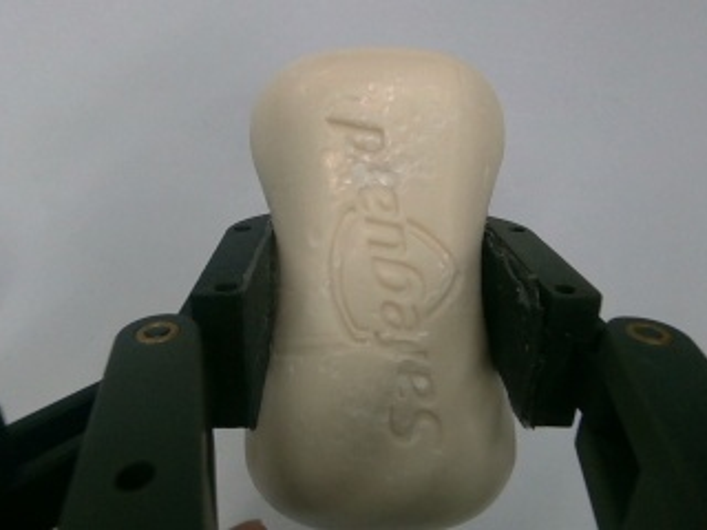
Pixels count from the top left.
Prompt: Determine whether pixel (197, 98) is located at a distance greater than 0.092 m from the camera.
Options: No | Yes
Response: Yes

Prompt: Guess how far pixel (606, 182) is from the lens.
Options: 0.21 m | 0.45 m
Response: 0.21 m

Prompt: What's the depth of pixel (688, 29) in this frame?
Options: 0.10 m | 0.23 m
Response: 0.23 m

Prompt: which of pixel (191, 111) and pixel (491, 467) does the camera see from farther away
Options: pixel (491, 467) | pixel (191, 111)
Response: pixel (191, 111)

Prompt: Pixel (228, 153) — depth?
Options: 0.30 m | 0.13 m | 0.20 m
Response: 0.20 m

